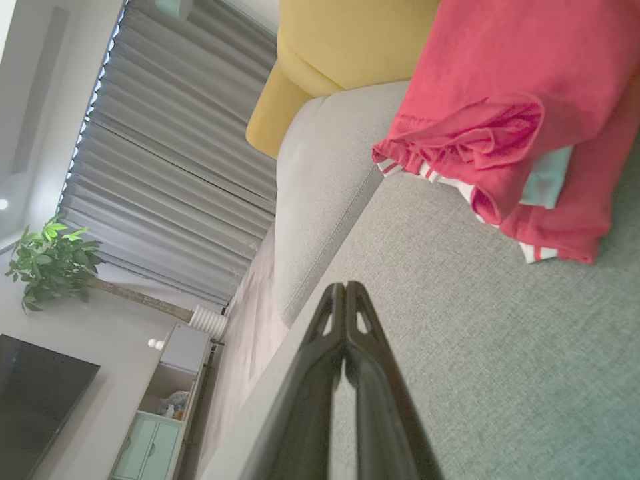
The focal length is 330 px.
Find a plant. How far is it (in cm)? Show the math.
Location: (51, 260)
Edge pixels: (45, 223), (61, 298)
Apparent size = sqrt((61 - 45)**2 + (298 - 223)**2) = 77 px
True size ~ 68.7 cm
Distance from the camera = focal length * true size / apparent size = 330 * 68.7 / 77 = 294.4 cm
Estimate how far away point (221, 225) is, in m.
3.705
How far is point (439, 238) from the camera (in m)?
0.223
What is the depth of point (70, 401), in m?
2.174
